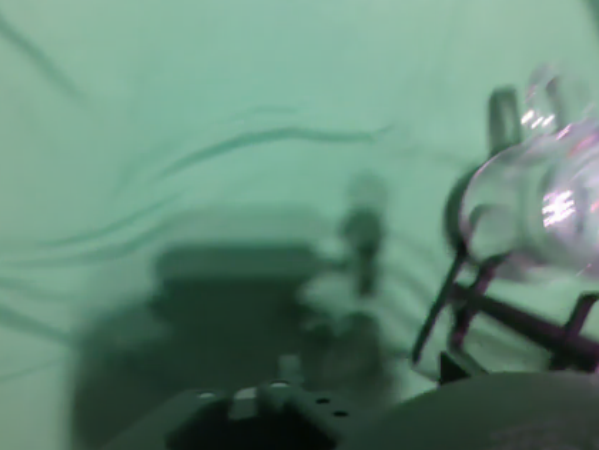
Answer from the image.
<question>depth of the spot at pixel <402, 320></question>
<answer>0.446 metres.</answer>
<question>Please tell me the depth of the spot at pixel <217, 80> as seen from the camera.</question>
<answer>0.405 metres.</answer>
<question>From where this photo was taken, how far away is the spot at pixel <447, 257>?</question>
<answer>0.445 metres.</answer>
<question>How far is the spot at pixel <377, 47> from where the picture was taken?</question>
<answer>0.420 metres.</answer>
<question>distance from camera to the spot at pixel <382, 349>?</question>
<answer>0.446 metres.</answer>
